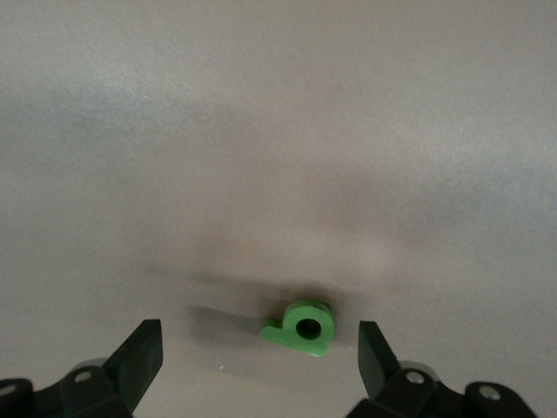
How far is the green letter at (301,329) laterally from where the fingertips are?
Right 0.8 in

